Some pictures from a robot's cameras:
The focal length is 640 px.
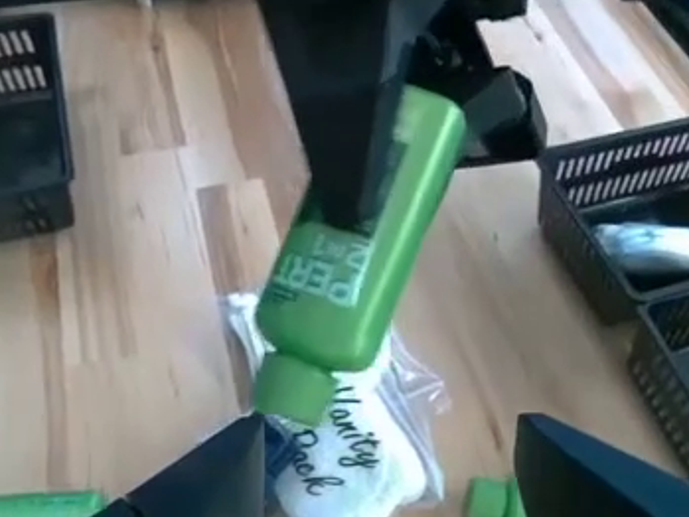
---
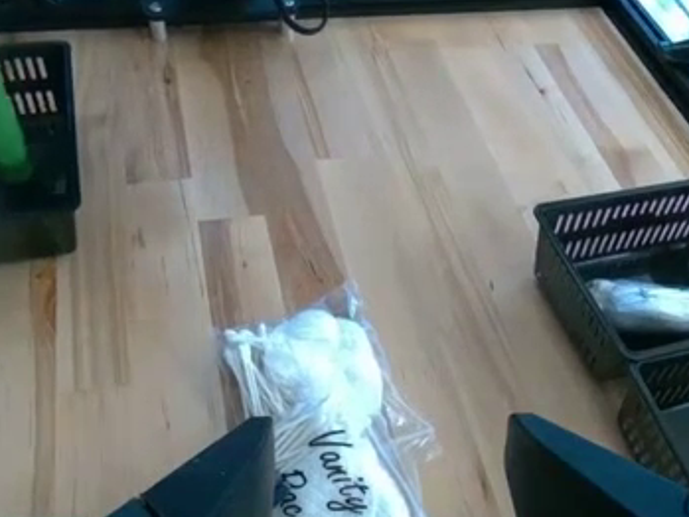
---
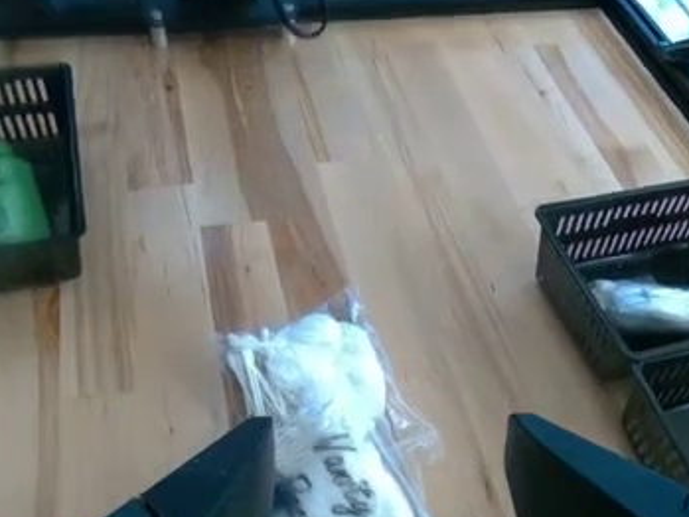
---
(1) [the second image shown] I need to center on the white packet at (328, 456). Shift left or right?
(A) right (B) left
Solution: (B)
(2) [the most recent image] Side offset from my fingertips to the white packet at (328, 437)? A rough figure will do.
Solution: 16 millimeters to the left
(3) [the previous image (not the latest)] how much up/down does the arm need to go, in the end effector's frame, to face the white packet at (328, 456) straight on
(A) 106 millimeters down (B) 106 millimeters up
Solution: (A)
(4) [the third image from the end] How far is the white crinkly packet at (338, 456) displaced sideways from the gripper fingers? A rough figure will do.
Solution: 12 millimeters to the left
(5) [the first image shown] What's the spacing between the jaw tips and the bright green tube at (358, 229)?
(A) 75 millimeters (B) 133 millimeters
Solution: (A)
